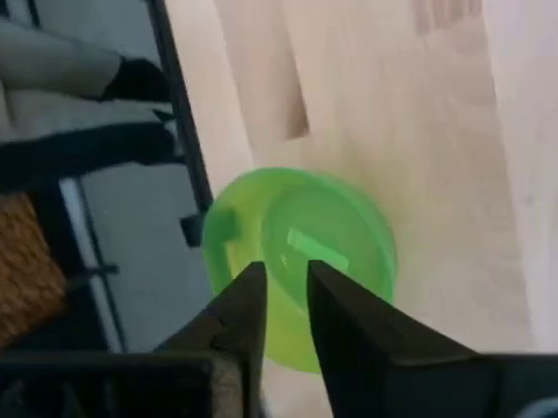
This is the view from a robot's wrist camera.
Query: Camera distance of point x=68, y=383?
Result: The depth is 0.034 meters.
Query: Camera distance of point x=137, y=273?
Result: The depth is 1.707 meters.
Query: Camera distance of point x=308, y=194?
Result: The depth is 0.236 meters.
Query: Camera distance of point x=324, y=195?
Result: The depth is 0.230 meters.
